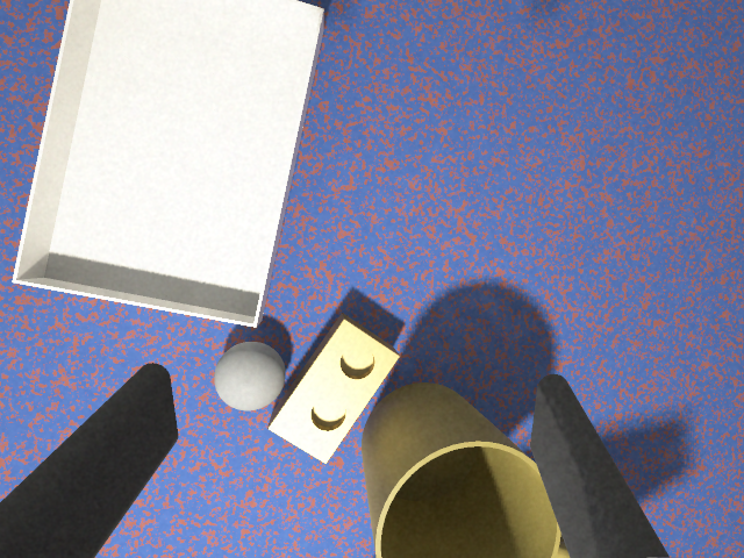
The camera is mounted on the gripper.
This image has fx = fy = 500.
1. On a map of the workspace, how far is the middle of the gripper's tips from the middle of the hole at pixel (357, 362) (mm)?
38
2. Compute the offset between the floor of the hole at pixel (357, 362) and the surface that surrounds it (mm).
9
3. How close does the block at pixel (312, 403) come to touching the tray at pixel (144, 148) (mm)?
41
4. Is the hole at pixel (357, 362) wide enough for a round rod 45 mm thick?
No
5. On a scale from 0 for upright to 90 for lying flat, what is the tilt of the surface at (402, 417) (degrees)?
2
